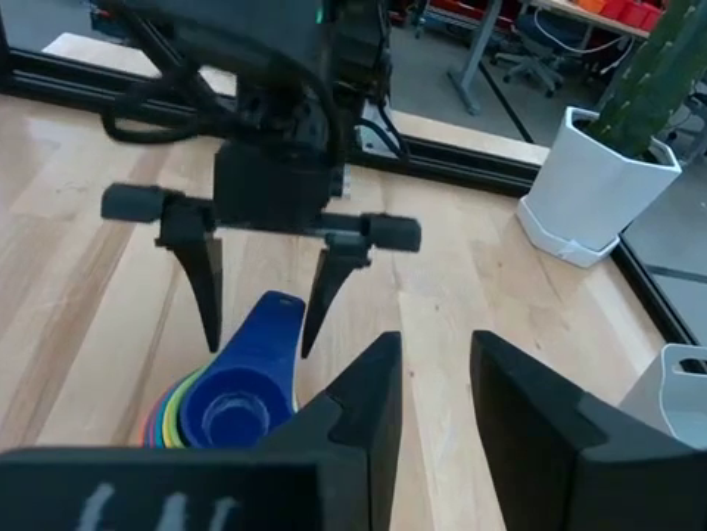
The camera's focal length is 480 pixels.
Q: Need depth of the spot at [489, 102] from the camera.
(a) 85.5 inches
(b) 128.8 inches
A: b
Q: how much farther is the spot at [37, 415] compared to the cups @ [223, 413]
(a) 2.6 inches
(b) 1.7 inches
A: b
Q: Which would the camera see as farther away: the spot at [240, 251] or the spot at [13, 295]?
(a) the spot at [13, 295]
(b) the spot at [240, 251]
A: b
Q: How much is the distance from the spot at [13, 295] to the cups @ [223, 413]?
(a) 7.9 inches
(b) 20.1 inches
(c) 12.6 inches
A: a
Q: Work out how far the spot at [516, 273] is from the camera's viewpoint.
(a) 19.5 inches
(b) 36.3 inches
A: a
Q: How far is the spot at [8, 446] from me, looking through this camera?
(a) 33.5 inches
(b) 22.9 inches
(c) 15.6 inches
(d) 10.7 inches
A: d
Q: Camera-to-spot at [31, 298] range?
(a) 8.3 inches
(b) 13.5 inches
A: b
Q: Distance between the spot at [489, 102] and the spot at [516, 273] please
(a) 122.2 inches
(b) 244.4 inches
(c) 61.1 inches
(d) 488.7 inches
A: a
